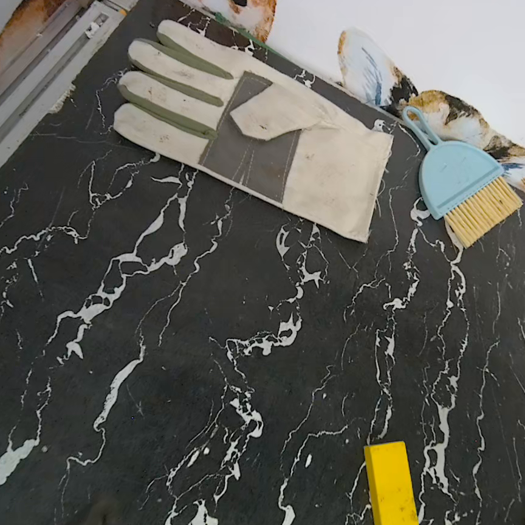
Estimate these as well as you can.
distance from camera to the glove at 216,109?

That's 37.5 cm.

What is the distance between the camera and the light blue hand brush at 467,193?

Estimated at 43.7 cm.

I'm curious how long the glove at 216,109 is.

It's 24.3 cm long.

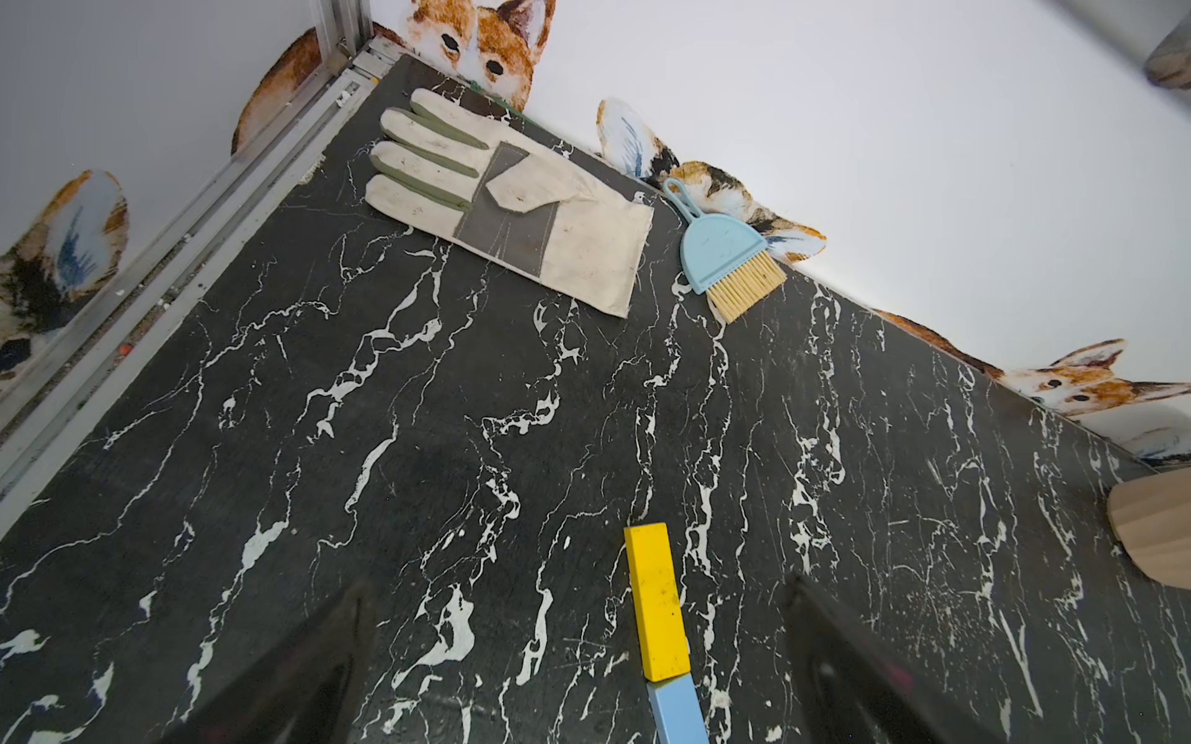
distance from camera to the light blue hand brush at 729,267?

That's 43.3 cm.

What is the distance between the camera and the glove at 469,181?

Estimated at 37.0 cm.

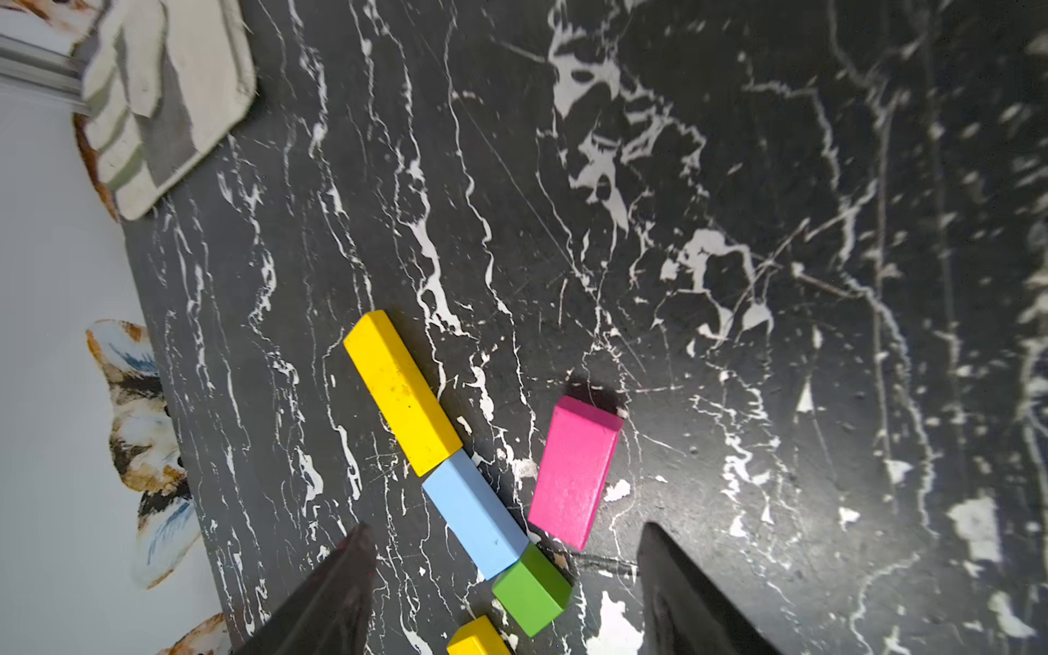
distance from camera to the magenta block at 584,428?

That's 15.3 cm.

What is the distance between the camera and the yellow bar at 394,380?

Estimated at 20.3 cm.

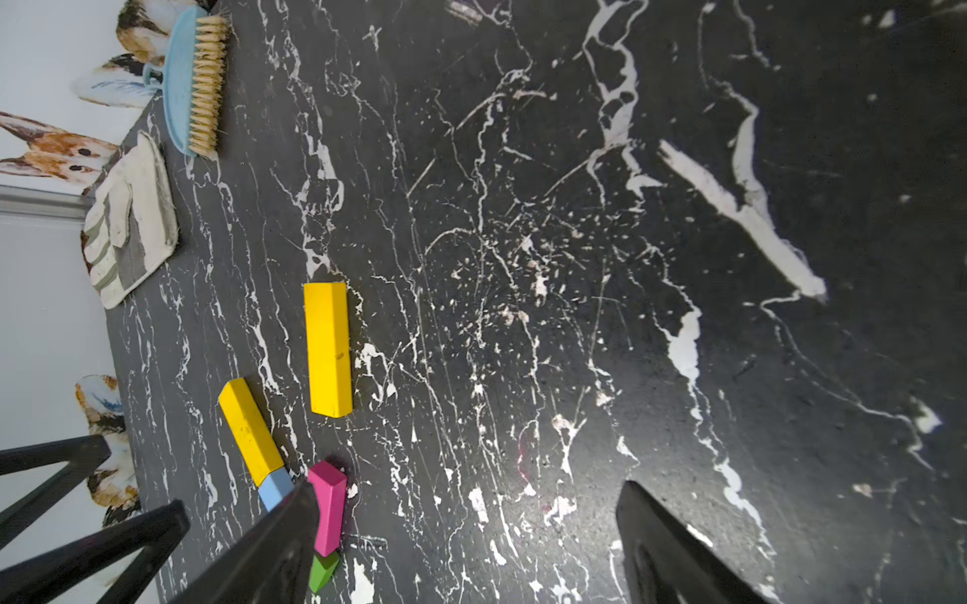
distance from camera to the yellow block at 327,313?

That's 23.9 cm.

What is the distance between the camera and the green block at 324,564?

Estimated at 26.3 cm.

